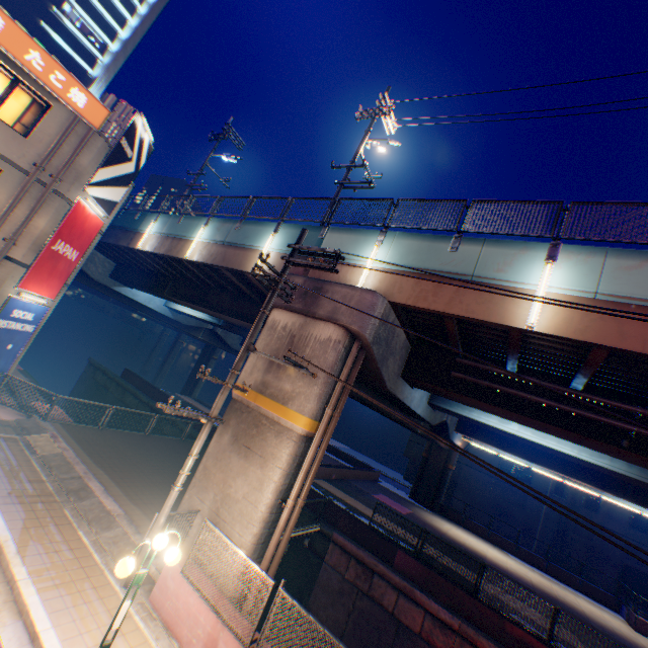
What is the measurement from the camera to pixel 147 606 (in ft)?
23.6

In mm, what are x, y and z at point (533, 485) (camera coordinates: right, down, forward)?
(25046, 19346, 38812)

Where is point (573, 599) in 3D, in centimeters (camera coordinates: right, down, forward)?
(1785, 1973, 2317)

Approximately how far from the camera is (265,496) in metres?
8.76

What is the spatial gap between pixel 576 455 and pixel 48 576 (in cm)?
1769

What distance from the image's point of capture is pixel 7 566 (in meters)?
6.84

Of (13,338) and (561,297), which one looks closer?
(561,297)

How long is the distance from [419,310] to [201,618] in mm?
9464

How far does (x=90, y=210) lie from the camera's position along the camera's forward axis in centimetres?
1437

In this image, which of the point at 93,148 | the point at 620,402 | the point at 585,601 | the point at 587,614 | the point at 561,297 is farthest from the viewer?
the point at 585,601

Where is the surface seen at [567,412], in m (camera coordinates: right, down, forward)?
(7.40, 2.69, 9.85)

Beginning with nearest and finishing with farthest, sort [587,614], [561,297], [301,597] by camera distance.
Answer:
[561,297]
[301,597]
[587,614]

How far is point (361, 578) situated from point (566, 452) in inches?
416

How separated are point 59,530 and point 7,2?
44218 millimetres

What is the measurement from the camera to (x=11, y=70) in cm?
1087

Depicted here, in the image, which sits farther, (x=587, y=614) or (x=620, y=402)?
(x=587, y=614)

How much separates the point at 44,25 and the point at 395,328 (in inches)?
1757

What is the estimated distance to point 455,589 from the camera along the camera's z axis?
13.3 metres

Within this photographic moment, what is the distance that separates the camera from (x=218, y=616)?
20.8 feet

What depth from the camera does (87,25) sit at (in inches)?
1293

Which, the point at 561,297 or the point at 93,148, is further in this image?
the point at 93,148

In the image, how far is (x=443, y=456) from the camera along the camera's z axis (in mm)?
34250

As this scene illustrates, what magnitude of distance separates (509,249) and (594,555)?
43.6m
